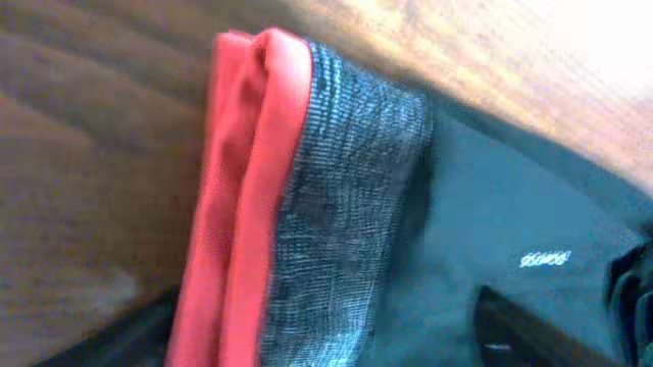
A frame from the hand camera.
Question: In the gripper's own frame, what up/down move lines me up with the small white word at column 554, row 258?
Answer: The gripper should go 5.1 cm down.

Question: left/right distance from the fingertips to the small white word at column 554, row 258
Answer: 13.2 cm to the right, more or less.

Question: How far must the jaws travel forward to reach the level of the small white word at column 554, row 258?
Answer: Around 8.3 cm forward.

